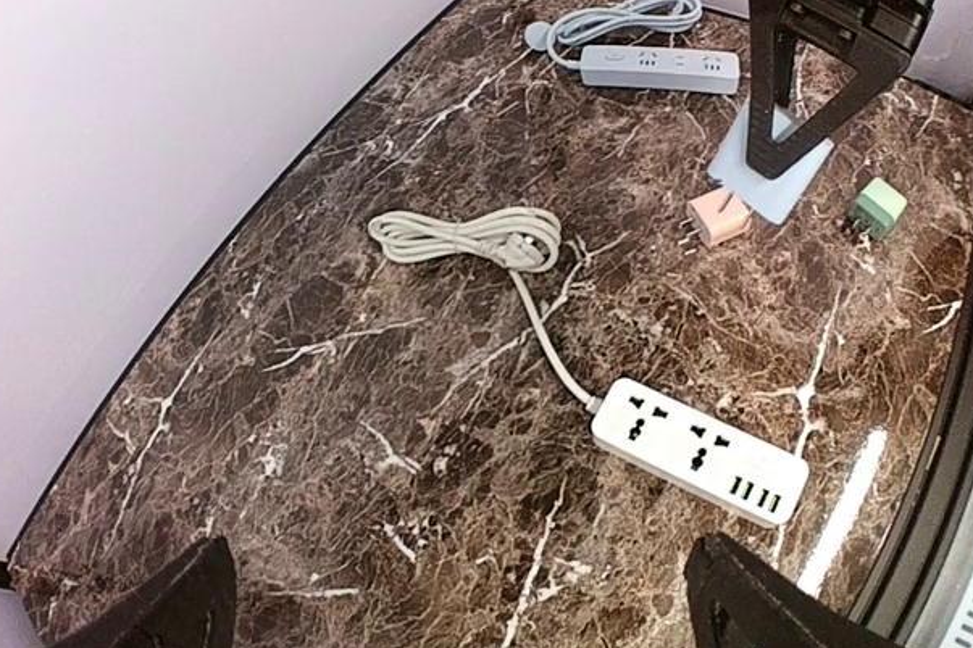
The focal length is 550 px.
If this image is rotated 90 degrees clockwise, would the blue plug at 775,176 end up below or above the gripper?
below
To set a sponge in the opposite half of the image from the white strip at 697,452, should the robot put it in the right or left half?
left
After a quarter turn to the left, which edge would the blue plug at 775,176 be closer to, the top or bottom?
top
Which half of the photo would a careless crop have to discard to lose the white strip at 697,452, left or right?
right
